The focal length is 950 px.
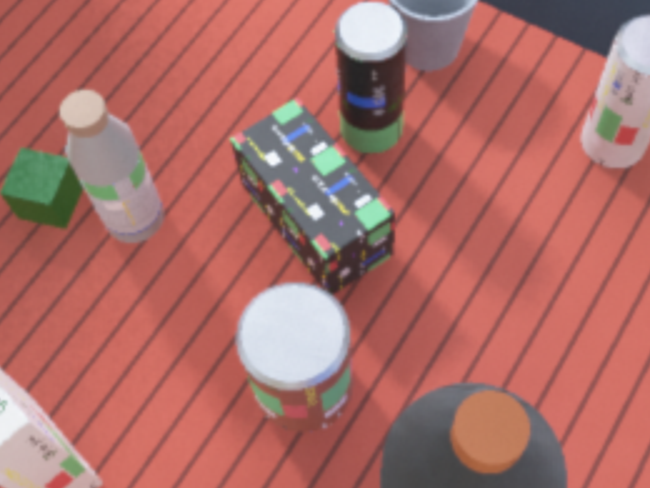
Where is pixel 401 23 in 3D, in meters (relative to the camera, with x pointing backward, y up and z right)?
(-0.689, 0.158, 0.055)

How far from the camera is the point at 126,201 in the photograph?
2.345 ft

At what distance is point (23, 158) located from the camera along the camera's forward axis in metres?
0.761

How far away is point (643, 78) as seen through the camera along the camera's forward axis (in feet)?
2.194

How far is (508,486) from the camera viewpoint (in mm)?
397

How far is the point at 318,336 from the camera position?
0.611 m

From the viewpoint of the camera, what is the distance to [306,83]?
0.833 metres

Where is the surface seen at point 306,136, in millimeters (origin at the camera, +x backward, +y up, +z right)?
(-723, 81, -14)

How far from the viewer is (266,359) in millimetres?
606

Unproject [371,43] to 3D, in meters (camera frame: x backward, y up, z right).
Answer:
(-0.682, 0.142, 0.033)

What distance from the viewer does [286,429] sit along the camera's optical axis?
693 millimetres

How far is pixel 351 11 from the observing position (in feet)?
2.284

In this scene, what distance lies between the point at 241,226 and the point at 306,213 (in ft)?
0.319
